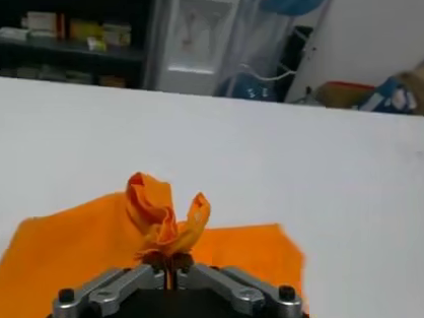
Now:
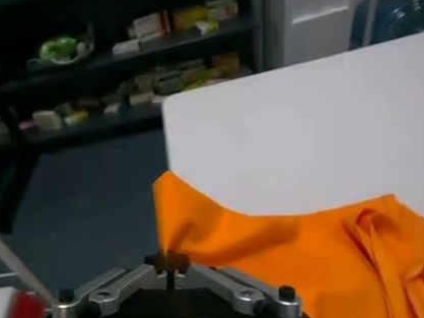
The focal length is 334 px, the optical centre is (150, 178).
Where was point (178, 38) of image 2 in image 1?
[69, 44]
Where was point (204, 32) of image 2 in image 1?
[92, 47]
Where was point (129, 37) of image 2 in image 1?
[20, 26]
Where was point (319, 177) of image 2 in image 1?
[29, 175]
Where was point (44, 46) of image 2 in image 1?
out of view
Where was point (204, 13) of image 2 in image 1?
[99, 32]
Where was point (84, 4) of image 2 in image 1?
out of view
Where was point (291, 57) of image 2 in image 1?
hidden
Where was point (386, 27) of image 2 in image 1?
hidden
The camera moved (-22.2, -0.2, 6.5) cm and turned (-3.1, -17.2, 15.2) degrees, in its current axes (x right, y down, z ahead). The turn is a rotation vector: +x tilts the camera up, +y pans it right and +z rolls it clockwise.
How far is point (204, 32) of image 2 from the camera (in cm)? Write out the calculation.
In image 1: (92, 47)
Lens distortion: small
Corrected for the turn = (92, 47) rotated by (3.1, 17.2, -15.2) degrees = (157, 36)
Disparity in x = 157 - 204 = -47 px
Pixels from centre = 157 - 150 = 7 px
Depth = (focal length * move right - pixels from centre * move ahead) / disparity = (334 * (-22.2) - 7 * 6.5) / (-47) = (-7414.8 - 45.5) / (-47) = -7460.3 / (-47) = 158.7 cm
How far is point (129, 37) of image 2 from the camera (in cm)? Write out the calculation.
In image 1: (20, 26)
Lens distortion: small
Corrected for the turn = (20, 26) rotated by (3.1, 17.2, -15.2) degrees = (89, 42)
Disparity in x = 89 - 129 = -40 px
Pixels from centre = 89 - 150 = -61 px
Depth = (focal length * move right - pixels from centre * move ahead) / disparity = (334 * (-22.2) - (-61) * 6.5) / (-40) = (-7414.8 - (-396.5)) / (-40) = -7018.3 / (-40) = 175.5 cm
